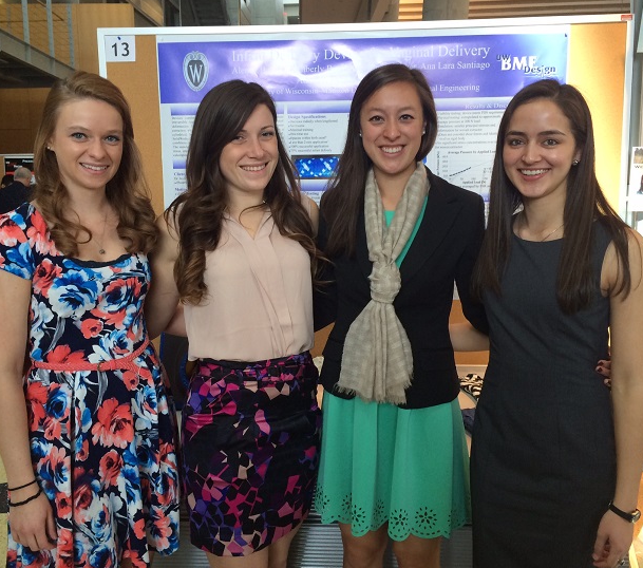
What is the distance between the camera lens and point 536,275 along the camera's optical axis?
131 centimetres

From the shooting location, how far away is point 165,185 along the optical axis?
275 centimetres

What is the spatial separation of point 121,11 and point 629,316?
10.8 m

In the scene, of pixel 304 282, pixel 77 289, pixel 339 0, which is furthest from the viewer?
pixel 339 0

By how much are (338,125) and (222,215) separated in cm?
136

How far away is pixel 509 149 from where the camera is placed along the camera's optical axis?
4.40 feet

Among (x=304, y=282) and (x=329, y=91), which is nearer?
(x=304, y=282)

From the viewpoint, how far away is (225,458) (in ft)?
4.63

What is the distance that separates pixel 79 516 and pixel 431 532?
92 cm

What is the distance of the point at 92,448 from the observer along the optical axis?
1329 millimetres

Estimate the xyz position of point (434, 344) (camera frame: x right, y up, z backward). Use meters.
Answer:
(0.31, -0.17, -1.50)

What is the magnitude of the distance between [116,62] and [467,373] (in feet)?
7.69

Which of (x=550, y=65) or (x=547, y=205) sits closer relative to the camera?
(x=547, y=205)

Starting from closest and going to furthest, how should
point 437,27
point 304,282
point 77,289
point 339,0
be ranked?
point 77,289
point 304,282
point 437,27
point 339,0

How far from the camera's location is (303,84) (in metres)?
2.63

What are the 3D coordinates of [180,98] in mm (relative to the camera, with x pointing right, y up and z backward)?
(-703, 920, -2655)

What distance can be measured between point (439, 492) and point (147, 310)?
999mm

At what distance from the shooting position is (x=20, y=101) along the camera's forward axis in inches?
383

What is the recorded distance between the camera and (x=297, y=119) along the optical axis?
2.67 m

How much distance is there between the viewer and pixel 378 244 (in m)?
1.46

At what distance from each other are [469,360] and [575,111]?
2.02 meters

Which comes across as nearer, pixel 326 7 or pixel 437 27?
pixel 437 27

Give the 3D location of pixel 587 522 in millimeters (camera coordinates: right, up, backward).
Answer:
(634, -567, -1293)
